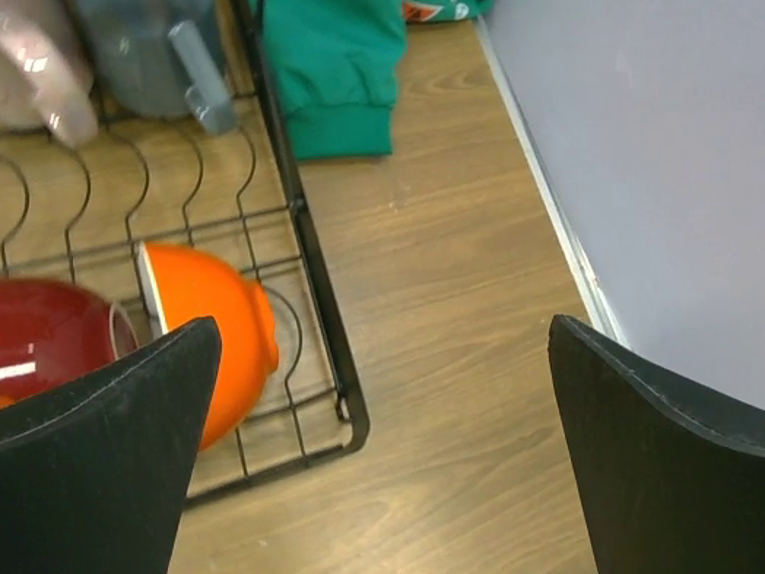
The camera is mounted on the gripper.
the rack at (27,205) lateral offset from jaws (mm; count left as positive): 232
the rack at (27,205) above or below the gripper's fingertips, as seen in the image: above
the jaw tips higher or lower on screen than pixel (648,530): higher
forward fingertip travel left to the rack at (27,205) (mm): 176
